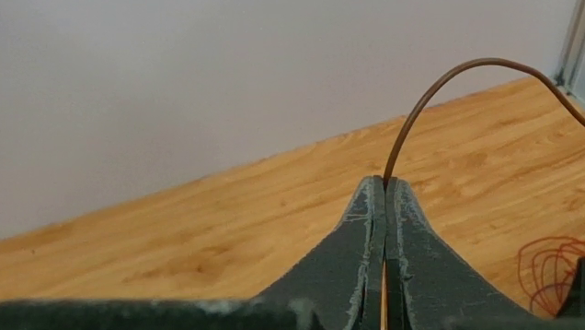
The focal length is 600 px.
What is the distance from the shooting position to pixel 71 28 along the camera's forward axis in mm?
676

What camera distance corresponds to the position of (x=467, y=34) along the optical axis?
909mm

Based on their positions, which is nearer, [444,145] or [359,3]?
[359,3]

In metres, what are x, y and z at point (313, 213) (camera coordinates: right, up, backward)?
(0.032, -0.066, -0.839)

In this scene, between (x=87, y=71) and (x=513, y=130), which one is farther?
(x=513, y=130)

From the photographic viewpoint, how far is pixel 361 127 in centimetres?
96.0

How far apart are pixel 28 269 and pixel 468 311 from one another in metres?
0.809

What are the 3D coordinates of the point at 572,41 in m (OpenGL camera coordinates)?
(0.505, 0.223, -1.004)

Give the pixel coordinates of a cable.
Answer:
[482, 62]

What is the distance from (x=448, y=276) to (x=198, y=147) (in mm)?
788

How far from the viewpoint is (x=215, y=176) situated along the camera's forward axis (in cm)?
89.8

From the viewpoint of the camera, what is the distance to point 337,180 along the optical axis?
34.76 inches

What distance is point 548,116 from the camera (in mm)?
961

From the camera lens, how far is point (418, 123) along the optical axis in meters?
0.963

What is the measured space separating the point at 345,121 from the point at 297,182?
0.129 m

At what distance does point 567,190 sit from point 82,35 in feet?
2.225

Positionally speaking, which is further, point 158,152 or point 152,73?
point 158,152

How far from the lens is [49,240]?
2.730ft
